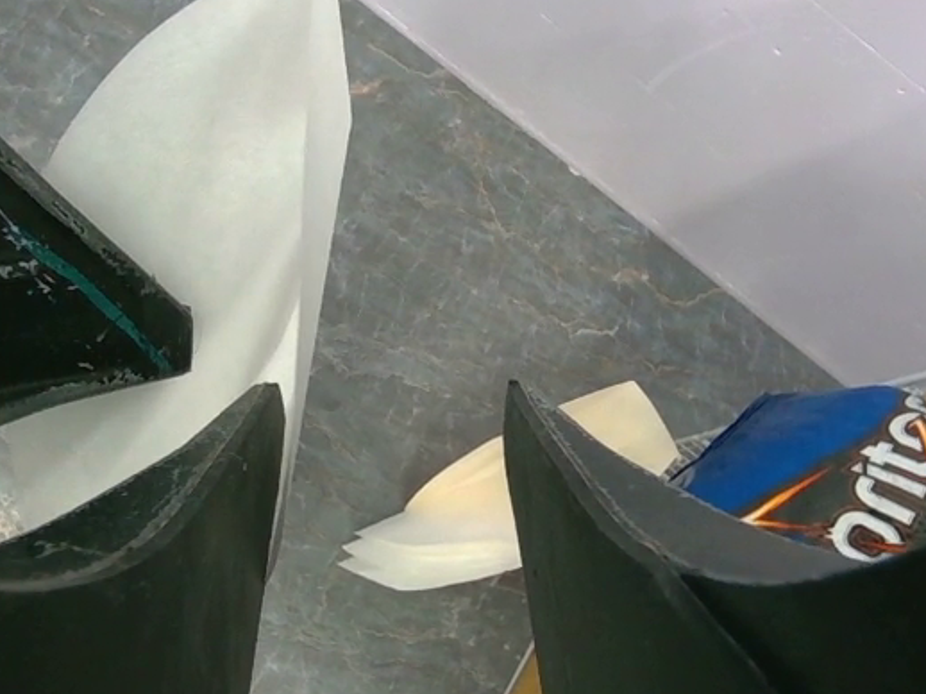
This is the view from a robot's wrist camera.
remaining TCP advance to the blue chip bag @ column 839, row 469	76mm
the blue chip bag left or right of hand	right
